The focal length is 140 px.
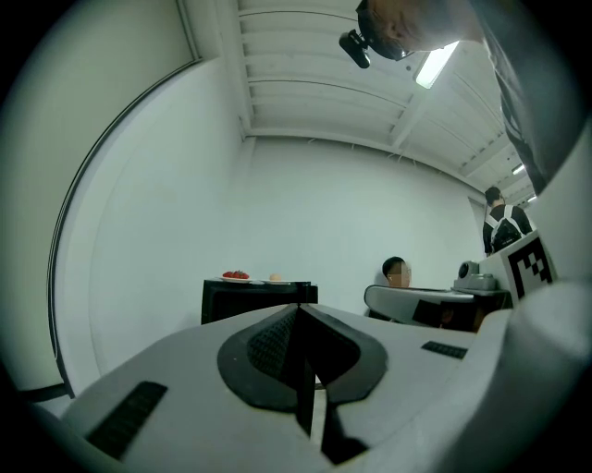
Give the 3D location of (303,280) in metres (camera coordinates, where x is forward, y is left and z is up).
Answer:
(1.164, -0.057, -0.379)

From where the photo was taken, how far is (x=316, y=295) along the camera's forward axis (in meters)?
0.504

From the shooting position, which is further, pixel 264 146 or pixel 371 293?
pixel 264 146

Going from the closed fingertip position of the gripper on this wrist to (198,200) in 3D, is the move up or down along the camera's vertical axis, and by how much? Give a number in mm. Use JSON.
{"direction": "up", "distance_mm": 298}

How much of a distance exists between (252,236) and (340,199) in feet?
3.134

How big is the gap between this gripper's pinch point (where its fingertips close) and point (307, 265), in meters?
1.111

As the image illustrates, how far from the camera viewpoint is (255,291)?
455 millimetres

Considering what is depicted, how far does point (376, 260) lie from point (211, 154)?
5.682 ft

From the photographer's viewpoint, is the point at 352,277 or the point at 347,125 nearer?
the point at 352,277

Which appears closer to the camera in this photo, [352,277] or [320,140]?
[352,277]

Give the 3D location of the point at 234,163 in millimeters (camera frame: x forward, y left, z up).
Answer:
(1339, 678, 796)

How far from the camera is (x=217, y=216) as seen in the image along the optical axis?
43.92 inches

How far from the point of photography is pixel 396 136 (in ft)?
4.565

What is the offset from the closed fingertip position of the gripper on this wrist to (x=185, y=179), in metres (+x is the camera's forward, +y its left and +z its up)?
(0.569, 0.683, 0.397)

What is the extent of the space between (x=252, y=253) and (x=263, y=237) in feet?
0.562

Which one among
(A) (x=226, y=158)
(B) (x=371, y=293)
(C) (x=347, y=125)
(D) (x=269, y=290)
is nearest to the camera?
(B) (x=371, y=293)

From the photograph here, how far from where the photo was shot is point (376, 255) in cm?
126.4

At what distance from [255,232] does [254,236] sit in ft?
0.117

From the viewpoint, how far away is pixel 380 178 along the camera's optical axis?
1.529 metres

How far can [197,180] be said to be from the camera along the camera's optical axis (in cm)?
79.6

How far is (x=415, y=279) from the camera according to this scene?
4.008 feet

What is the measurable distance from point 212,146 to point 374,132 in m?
1.990

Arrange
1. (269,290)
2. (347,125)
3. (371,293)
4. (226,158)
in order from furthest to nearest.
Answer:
(347,125) > (226,158) > (269,290) > (371,293)

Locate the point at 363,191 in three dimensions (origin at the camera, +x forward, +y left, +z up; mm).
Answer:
(1449, -740, 504)

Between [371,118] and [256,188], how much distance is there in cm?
170.5

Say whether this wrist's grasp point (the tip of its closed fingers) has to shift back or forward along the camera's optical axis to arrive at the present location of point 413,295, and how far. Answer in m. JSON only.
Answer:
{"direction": "back", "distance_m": 0.021}

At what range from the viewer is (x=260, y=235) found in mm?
1242
